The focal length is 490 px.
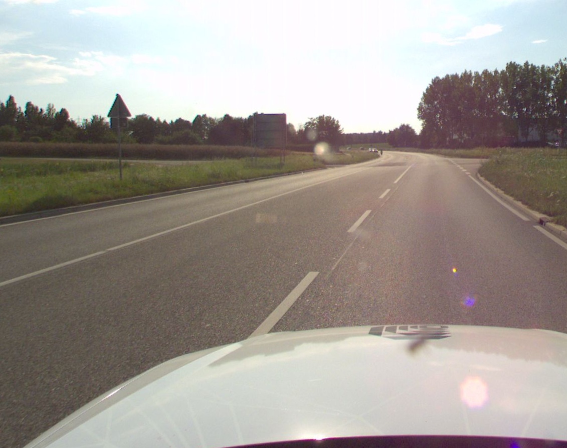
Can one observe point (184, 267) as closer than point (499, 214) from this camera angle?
Yes

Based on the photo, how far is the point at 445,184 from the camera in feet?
62.6

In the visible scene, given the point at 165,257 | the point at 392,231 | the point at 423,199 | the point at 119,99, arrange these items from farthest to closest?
the point at 119,99, the point at 423,199, the point at 392,231, the point at 165,257

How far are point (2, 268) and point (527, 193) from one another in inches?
411

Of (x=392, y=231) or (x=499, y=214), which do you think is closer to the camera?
(x=392, y=231)

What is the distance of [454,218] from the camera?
996cm

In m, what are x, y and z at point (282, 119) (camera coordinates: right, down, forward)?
(0.08, -7.84, 37.46)

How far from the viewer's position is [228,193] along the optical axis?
18651mm

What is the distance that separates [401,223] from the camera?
970cm

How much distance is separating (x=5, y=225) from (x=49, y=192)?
12.8ft

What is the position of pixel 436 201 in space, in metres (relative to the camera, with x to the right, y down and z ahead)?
(4.27, -0.54, 13.13)

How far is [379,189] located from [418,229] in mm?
9135

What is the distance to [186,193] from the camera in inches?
737

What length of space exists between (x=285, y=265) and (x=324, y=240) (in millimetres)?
1699

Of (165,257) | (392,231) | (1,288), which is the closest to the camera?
(1,288)

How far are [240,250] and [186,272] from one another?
1.32 meters

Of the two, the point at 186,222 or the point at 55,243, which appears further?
the point at 186,222

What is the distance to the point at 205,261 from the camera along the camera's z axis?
725 centimetres

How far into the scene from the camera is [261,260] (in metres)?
7.06

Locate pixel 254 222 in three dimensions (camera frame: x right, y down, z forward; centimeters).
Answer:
(-50, -6, 1081)

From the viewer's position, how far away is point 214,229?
995 centimetres

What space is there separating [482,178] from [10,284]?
1803cm

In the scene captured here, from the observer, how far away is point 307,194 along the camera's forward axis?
16701mm
